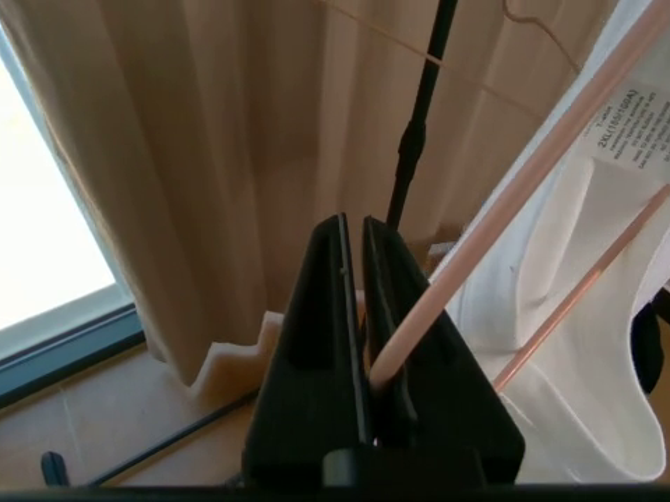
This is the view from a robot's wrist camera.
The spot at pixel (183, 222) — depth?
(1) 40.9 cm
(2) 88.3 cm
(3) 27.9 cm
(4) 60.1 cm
2
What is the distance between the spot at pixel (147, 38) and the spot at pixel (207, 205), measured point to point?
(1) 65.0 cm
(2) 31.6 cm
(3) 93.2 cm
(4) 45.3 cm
2
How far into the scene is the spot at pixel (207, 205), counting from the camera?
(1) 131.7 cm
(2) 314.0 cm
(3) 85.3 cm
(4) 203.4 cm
3
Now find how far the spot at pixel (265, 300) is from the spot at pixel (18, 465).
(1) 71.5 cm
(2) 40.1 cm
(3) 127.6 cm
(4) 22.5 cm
1
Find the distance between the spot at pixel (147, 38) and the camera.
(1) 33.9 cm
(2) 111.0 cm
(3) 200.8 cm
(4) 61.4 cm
4
